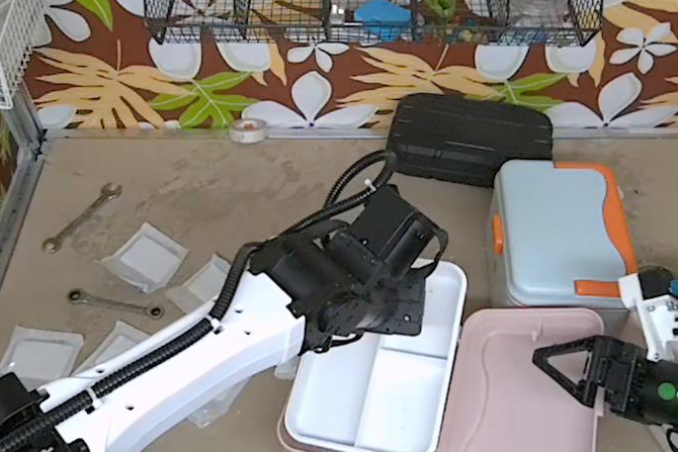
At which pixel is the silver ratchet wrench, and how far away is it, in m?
(78, 296), 1.031 m
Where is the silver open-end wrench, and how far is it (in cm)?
(107, 190), 115.6 cm
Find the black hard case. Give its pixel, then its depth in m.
(467, 138), 1.121 m
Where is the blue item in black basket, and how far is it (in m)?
(386, 20), 0.964 m
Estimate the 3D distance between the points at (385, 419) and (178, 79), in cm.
67.2
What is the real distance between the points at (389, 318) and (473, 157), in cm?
46.6
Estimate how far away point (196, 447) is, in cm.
90.2
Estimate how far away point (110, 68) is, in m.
1.171
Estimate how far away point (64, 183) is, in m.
1.174
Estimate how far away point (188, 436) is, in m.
0.908
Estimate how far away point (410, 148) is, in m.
1.130
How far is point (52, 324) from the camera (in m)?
1.010
